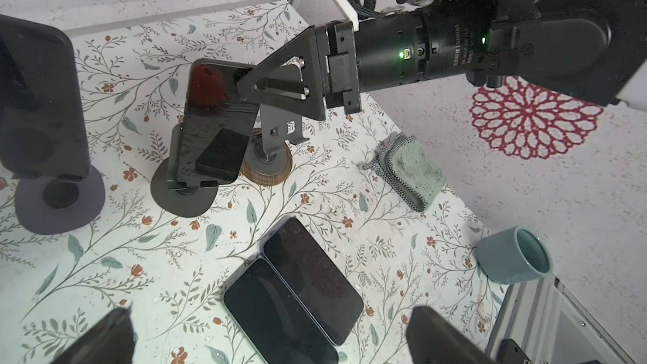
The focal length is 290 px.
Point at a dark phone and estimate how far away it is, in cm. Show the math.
Location: (292, 250)
Edges: (297, 296), (335, 265)
Apparent span = sqrt((335 - 297)^2 + (296 - 265)^2) = 49 px
Real span: about 6.3 cm
Depth = focal length * real span / apparent span = 290 * 6.3 / 49 = 37.3 cm
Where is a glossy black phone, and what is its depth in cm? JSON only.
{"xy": [13, 56], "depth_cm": 20.2}
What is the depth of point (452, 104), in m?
0.588
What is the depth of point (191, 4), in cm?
56.7
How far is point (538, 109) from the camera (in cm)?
49.7
